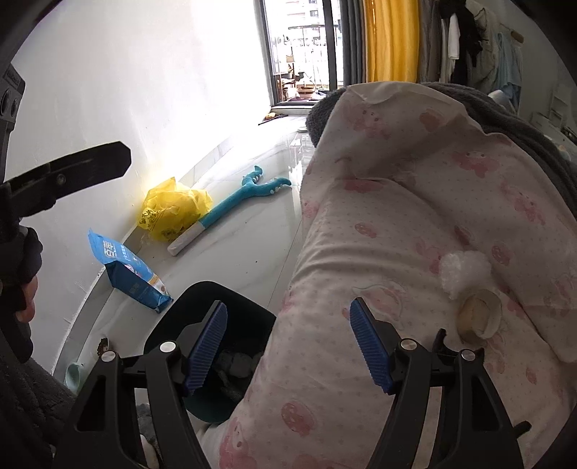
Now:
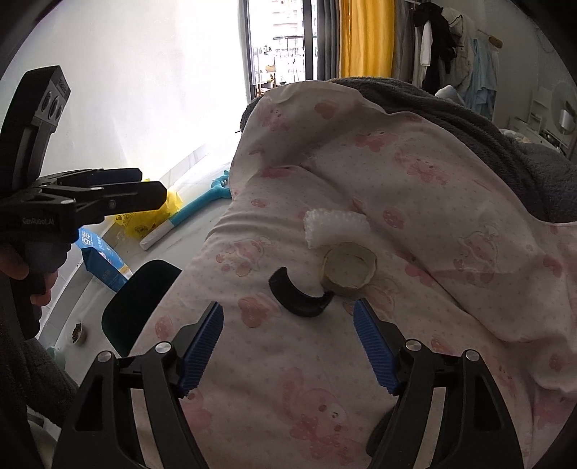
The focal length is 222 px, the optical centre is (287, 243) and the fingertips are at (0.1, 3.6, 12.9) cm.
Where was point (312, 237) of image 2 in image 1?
[456, 287]
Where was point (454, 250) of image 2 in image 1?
[546, 288]
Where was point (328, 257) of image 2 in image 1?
[472, 309]
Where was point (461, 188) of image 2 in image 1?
[553, 228]
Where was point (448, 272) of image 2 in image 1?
[538, 307]
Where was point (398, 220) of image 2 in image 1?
[505, 257]
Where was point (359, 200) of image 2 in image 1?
[467, 230]
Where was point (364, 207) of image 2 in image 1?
[472, 239]
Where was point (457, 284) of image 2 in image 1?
[543, 318]
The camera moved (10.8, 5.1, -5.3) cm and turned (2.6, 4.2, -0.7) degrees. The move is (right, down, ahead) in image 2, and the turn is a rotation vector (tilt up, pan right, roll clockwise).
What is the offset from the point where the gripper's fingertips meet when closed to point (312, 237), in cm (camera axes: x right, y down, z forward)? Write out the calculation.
Match in image 1: (456, 287)
Lens distortion: too large to triangulate
Depth by eye ≈ 20.4 cm
Right of the camera = (x − centre x) × depth ÷ focal length = (312 − 287) × 20.4 ÷ 222 = 2.3 cm
Down from the camera = (y − centre y) × depth ÷ focal length = (237 − 243) × 20.4 ÷ 222 = -0.6 cm
Offset = (right, down, depth) − fingertips = (2.3, -0.6, 20.4) − (0.1, 3.6, 12.9) = (2.2, -4.2, 7.5) cm
Would the fingertips close on that exact spot? no
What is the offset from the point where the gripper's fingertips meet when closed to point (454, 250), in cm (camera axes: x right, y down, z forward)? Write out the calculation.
Match in image 1: (546, 288)
Lens distortion: too large to triangulate
Depth by eye ≈ 17.5 cm
Right of the camera ≈ 16.6 cm
Down from the camera ≈ 0.7 cm
Offset = (right, down, depth) − fingertips = (16.6, 0.7, 17.5) − (0.1, 3.6, 12.9) = (16.5, -2.9, 4.6) cm
Would the fingertips close on that exact spot? no
